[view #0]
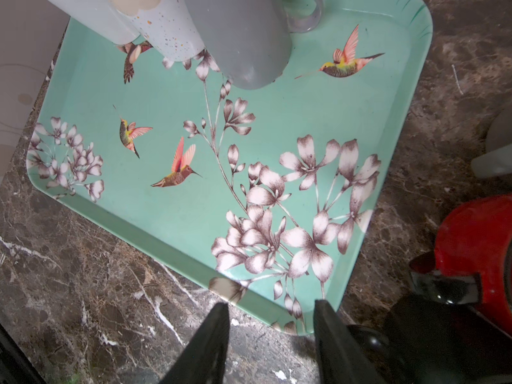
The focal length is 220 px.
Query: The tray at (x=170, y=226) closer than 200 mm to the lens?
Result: no
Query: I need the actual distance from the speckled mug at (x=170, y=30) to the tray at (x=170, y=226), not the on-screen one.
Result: roughly 195 mm
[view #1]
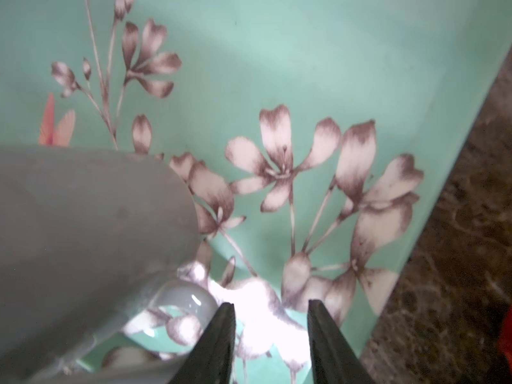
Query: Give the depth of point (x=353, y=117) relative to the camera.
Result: roughly 101 mm
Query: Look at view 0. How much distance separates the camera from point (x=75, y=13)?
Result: roughly 253 mm
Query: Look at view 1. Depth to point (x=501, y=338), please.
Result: roughly 88 mm
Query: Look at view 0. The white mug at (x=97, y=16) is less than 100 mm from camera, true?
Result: no
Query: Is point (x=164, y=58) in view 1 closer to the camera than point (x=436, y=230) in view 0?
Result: yes
